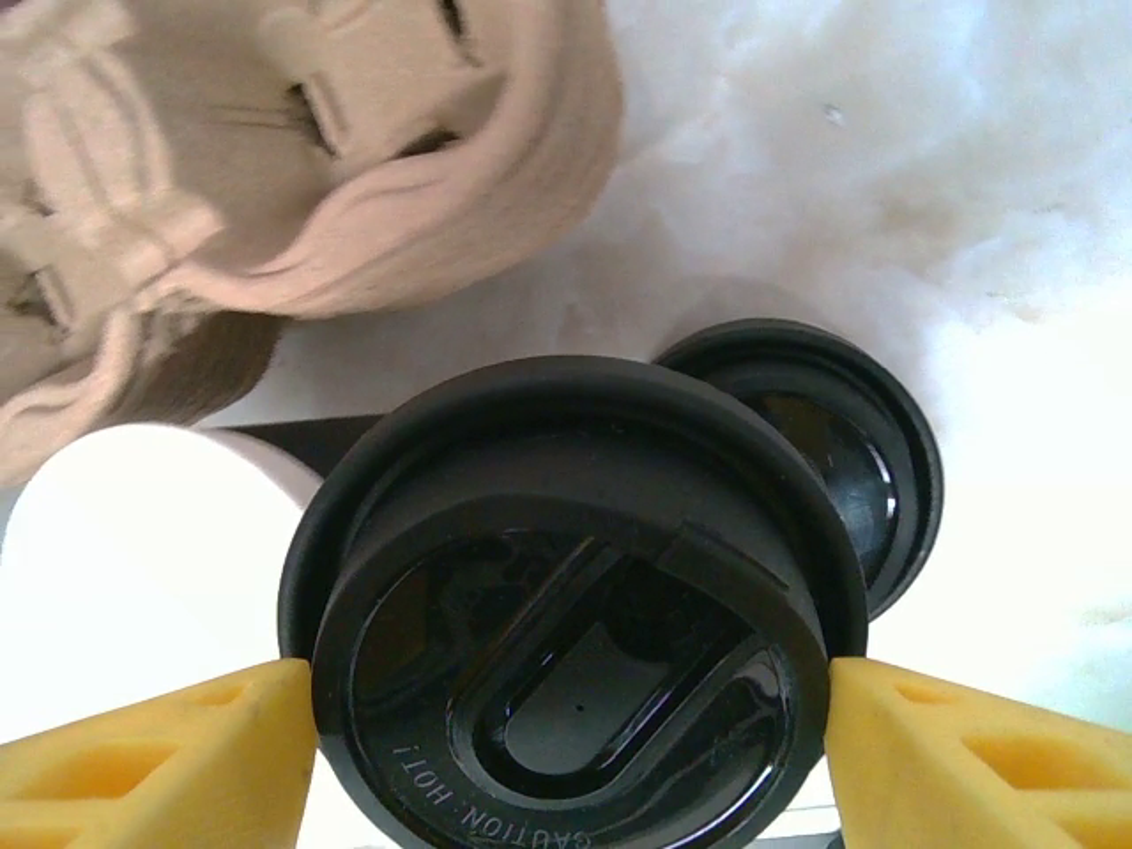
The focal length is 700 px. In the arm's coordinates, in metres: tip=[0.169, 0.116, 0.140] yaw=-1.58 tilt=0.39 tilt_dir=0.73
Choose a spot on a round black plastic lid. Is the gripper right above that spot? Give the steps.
Round black plastic lid: pixel (566, 584)
Going straight down, the gripper lands at: (571, 694)
Error right in the image ≈ 0.001 m
Error up in the image ≈ 0.018 m
Image right, in the arm's axes = (cos(yaw), sin(yaw)) = (cos(-1.58), sin(-1.58)) = (-0.009, -1.000)
Image up, in the arm's axes = (-sin(yaw), cos(yaw)) = (1.000, -0.009)
Move = error right × image right + error up × image up = 0.001 × (-0.009, -1.000) + 0.018 × (1.000, -0.009) = (0.018, -0.001) m
Target = tip + move = (0.169, 0.116) + (0.018, -0.001) = (0.187, 0.115) m
Distance to move = √(0.018² + (-0.001)²) = 0.018 m
Lined up (within 0.02 m)? 0.018 < 0.02, so yes
